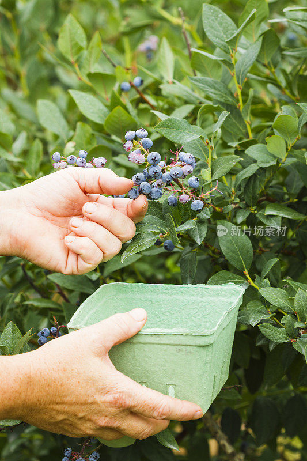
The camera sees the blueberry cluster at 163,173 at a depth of 60.1 centimeters.
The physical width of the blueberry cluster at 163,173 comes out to 5.6 centimeters.
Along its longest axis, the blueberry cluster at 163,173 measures 8.2 centimeters.
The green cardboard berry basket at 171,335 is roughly 12.4 centimeters across.
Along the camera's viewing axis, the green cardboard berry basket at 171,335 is 53.6 centimeters out.
